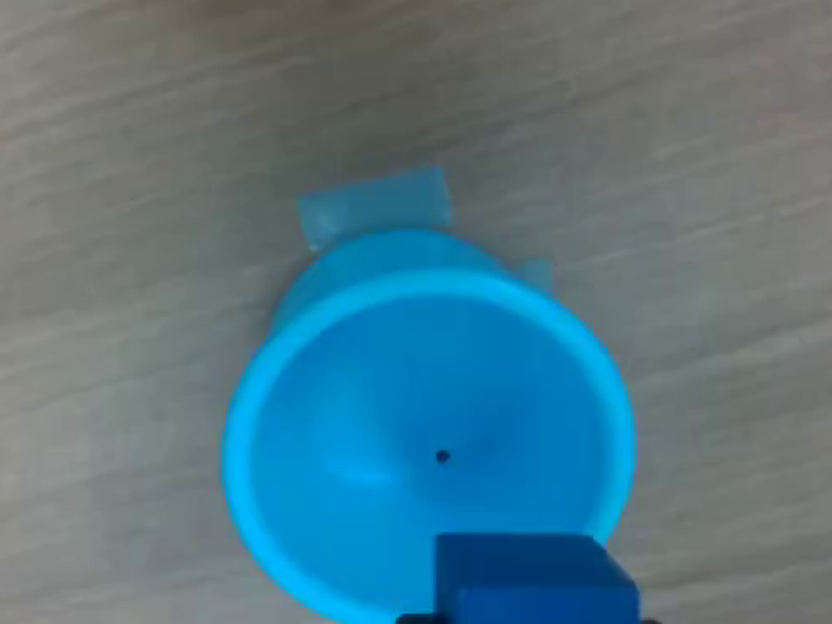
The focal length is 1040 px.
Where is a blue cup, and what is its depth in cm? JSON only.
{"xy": [425, 398], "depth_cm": 32.2}
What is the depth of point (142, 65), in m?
0.292
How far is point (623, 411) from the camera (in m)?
0.248
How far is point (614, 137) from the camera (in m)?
0.300
